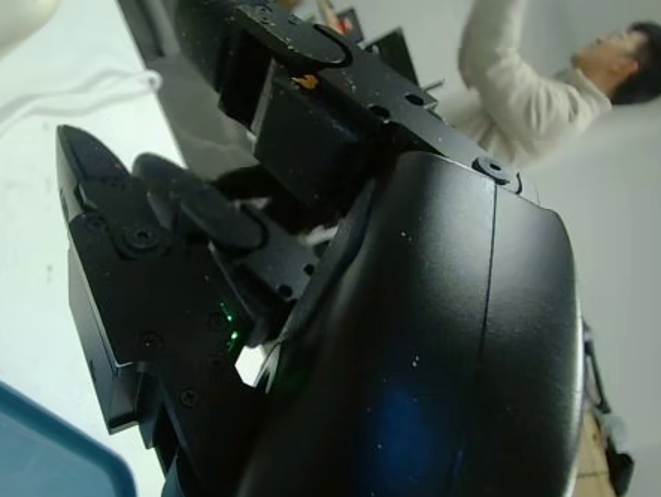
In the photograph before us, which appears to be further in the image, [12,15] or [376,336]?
[12,15]

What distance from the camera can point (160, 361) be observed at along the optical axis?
68 millimetres

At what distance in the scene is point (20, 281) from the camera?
263 mm

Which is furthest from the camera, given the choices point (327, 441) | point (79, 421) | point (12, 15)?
point (79, 421)

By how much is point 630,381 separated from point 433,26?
126.78 inches

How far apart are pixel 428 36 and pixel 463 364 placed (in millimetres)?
4347

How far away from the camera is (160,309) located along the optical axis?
0.241ft

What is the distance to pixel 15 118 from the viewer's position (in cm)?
29.9

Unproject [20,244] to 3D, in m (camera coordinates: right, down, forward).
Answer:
(-0.206, -0.003, 0.272)

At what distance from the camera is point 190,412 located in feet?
0.213

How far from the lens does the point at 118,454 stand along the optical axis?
283mm

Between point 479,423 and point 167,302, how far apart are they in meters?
0.051

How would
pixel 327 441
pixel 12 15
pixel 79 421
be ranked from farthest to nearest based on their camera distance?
pixel 79 421 > pixel 12 15 > pixel 327 441

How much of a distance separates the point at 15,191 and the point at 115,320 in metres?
0.283

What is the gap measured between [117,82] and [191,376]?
1.476ft

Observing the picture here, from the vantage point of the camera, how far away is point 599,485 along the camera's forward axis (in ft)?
12.304

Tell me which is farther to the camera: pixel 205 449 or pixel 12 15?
pixel 12 15

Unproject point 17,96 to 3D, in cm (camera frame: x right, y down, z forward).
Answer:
(-23.6, -11.6, 30.8)

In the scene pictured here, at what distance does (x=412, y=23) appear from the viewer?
3943 mm

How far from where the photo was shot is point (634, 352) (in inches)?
148.39

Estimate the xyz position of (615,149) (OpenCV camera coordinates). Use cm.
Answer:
(200.7, -70.1, 354.5)

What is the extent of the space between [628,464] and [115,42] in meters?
4.621
